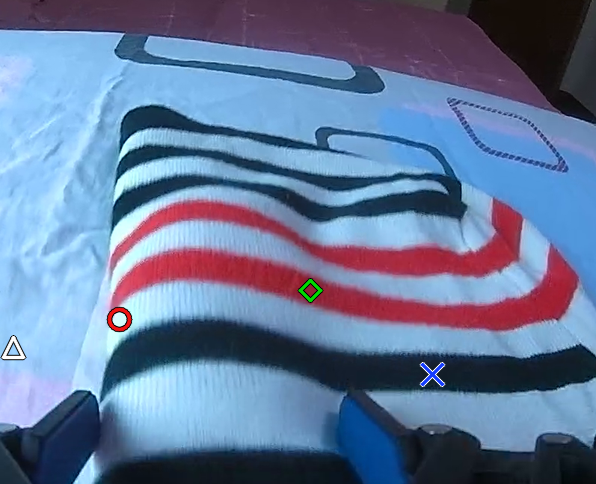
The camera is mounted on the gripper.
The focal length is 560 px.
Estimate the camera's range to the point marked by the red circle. approx. 167 mm
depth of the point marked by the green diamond approx. 194 mm
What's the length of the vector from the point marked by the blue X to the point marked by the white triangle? approx. 157 mm
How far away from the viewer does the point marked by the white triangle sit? approx. 194 mm
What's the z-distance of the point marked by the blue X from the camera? approx. 178 mm
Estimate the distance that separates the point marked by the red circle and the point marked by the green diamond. approx. 66 mm
